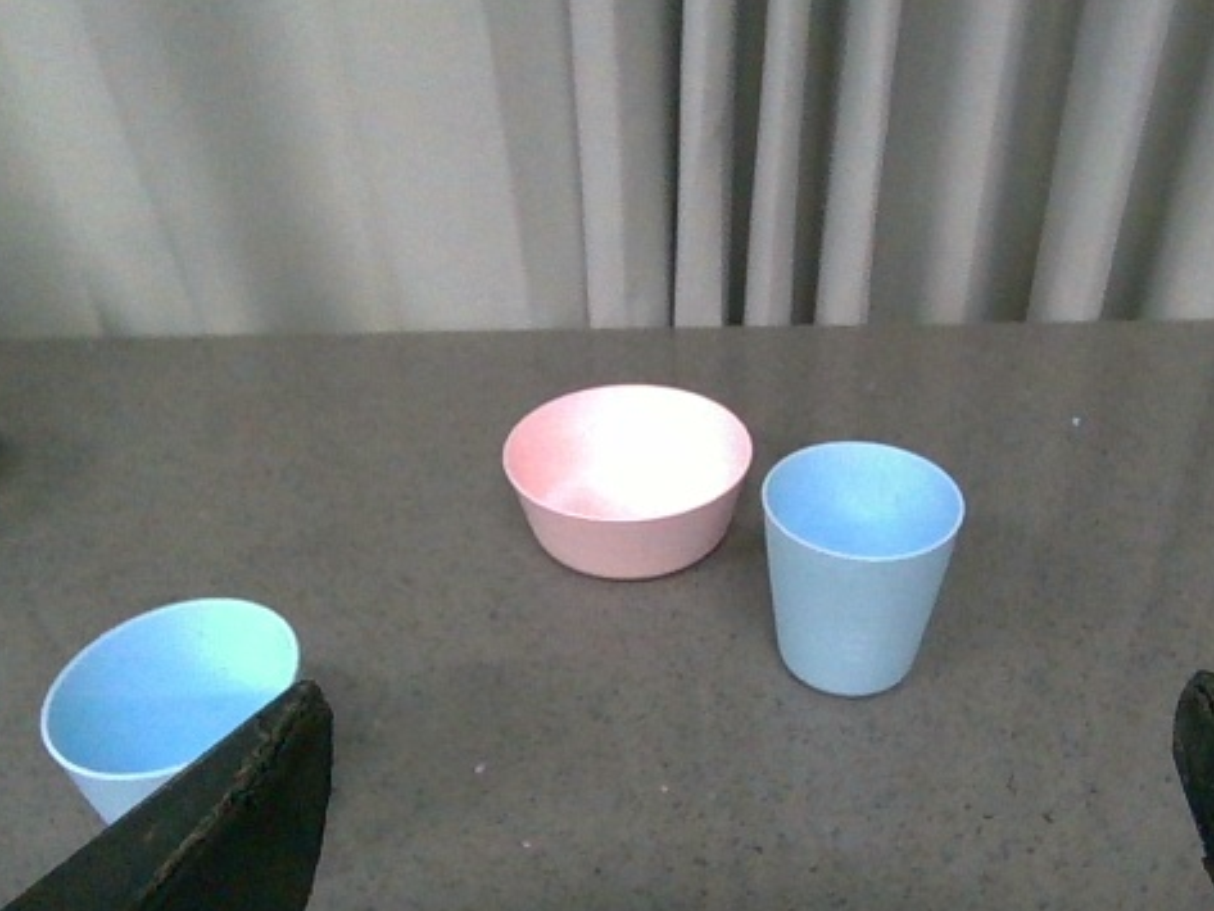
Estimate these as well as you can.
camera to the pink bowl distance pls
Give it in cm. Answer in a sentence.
Along the camera's viewing axis, the pink bowl is 55.4 cm out.
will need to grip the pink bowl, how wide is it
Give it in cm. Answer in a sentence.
The true width of the pink bowl is 11.3 cm.
